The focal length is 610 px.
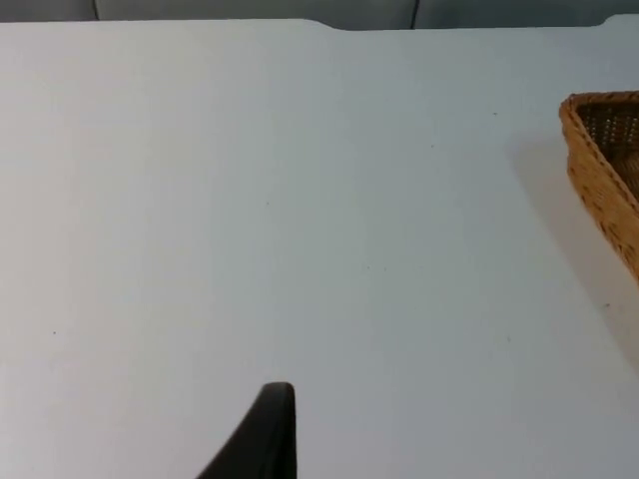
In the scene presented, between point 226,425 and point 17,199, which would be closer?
point 226,425

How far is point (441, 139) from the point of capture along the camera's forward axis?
0.64 meters

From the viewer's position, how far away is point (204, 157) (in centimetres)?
59.0

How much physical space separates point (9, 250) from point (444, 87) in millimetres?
481

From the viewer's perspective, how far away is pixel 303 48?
2.409 ft

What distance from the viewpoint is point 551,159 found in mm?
632

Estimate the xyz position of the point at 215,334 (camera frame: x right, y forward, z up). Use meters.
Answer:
(-0.081, 0.459, -0.063)

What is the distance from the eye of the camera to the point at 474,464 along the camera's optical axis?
1.345ft

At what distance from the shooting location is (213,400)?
0.42 metres

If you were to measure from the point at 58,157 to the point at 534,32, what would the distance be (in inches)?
23.73

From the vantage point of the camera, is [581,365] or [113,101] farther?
[113,101]

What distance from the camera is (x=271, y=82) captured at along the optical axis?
68.3cm

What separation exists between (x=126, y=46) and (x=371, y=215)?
0.37 m

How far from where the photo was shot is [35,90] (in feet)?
2.09

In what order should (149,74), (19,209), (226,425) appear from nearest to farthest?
(226,425) → (19,209) → (149,74)

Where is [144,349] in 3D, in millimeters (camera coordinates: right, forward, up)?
(-130, 446, -72)

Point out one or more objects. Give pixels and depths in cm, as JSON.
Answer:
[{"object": "basket", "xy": [599, 180], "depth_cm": 52.9}]

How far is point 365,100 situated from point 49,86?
1.094 ft
